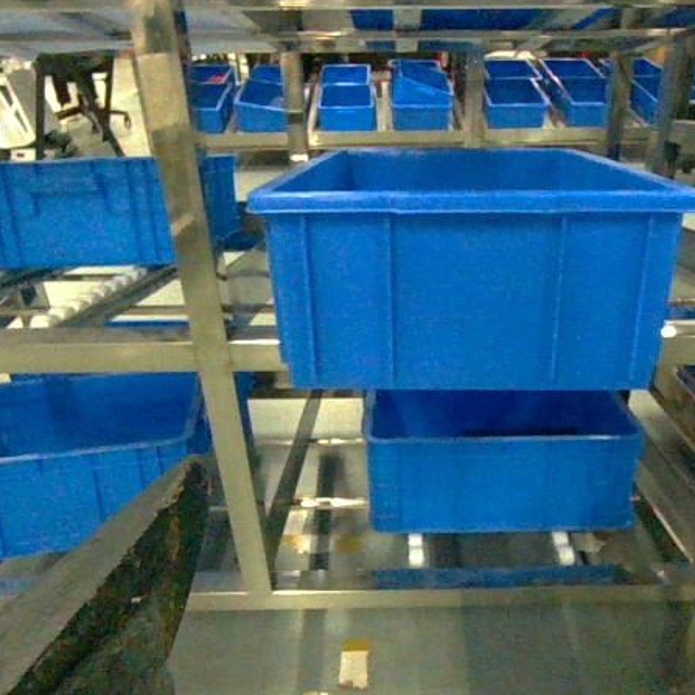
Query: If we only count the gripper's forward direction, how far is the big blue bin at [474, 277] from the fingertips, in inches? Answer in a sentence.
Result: Along where the gripper points, the separation between its tips and the big blue bin at [474, 277] is 15.2 inches.
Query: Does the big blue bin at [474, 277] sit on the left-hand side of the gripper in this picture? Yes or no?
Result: no
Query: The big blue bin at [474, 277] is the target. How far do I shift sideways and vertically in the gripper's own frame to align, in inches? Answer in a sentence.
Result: The alignment correction needed for the big blue bin at [474, 277] in the gripper frame is 1.5 inches right and 5.8 inches down.
